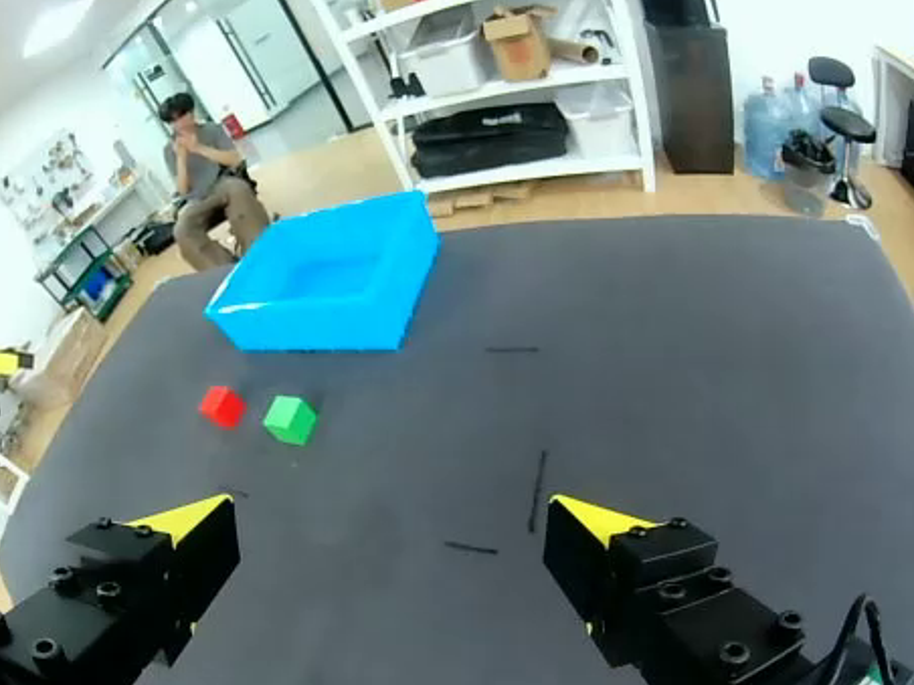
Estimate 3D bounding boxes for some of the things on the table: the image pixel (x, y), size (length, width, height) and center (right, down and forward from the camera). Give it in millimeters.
1. green cube: [290, 419]; [37, 34, 27]; [-139, 70, 346] mm

